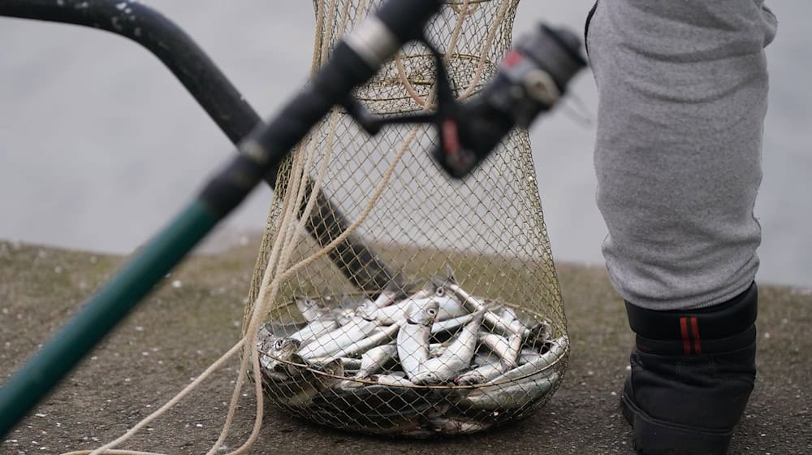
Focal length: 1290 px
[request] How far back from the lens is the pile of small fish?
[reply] 1.189 m.
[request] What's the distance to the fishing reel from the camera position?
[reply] 0.839 m.
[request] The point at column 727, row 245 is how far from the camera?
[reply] 1.061 m.
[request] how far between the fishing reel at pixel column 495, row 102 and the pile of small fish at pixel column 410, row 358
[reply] 0.407 m.
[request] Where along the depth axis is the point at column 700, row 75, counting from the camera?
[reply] 1.023 m.
